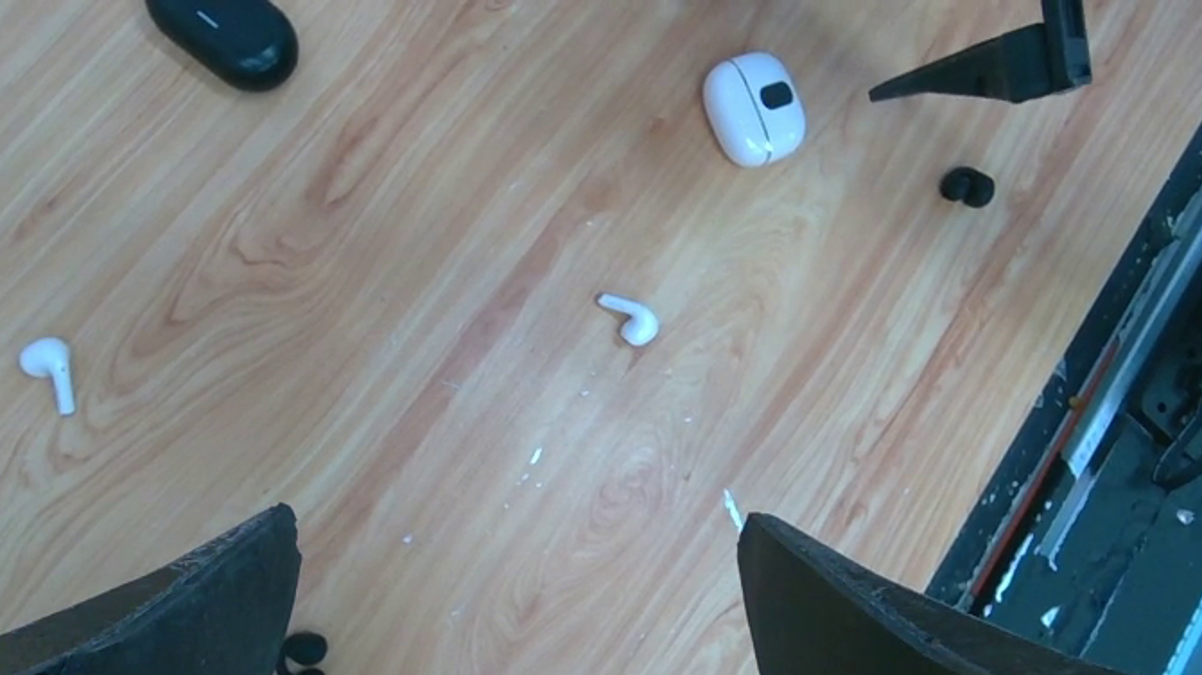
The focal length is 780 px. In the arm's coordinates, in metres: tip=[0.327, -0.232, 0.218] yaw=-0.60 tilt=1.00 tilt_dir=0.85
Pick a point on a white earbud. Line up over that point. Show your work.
White earbud: pixel (641, 327)
Going straight down, the gripper lands at: (432, 519)
Error right in the image ~ 0.095 m
Error up in the image ~ 0.092 m
Image right, in the arm's axes = (cos(yaw), sin(yaw)) = (cos(-0.60), sin(-0.60)) = (0.825, -0.565)
Image up, in the arm's axes = (-sin(yaw), cos(yaw)) = (0.565, 0.825)
Move = error right * image right + error up * image up = 0.095 * (0.825, -0.565) + 0.092 * (0.565, 0.825) = (0.130, 0.022) m
New position = tip + move = (0.327, -0.232) + (0.130, 0.022) = (0.457, -0.210) m
Length of the move = sqrt(0.130**2 + 0.022**2) = 0.132 m
Lined up to begin with (within 0.02 m)? 0.132 >= 0.02, so no
